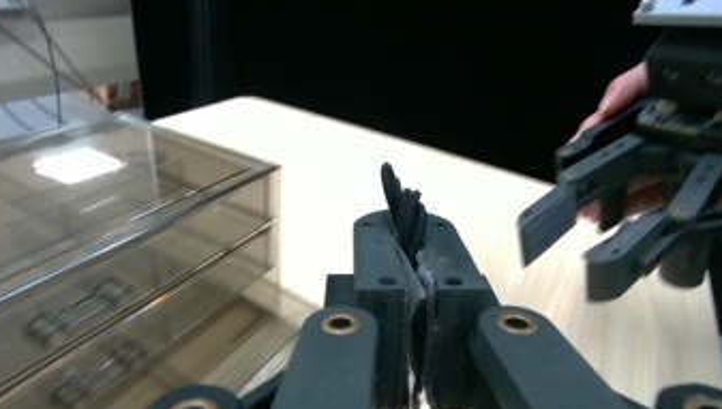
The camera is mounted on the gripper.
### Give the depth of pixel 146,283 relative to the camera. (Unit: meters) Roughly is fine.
0.20 meters

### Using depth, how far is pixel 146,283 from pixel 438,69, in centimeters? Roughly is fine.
91 centimeters

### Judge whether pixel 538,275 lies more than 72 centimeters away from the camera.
no

